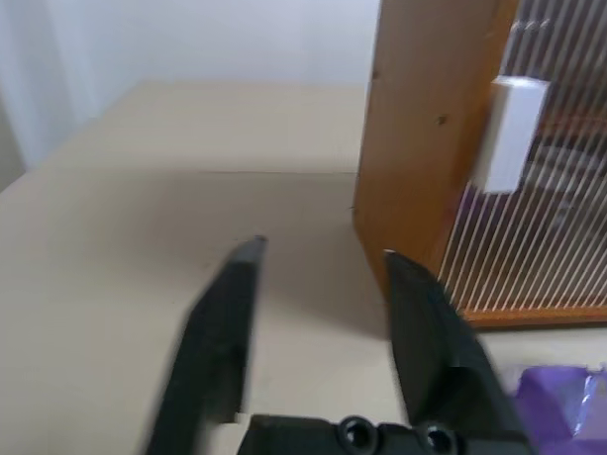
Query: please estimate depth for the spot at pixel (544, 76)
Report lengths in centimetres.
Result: Somewhere near 16.5cm.
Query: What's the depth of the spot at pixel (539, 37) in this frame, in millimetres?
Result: Estimated at 157mm.
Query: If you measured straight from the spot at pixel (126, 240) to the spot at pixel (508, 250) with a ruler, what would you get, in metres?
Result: It's about 0.262m.
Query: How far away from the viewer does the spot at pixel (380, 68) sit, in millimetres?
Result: I'd say 278mm.
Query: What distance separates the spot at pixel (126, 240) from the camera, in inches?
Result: It's roughly 11.7in from the lens.
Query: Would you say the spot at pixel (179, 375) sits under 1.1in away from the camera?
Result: no
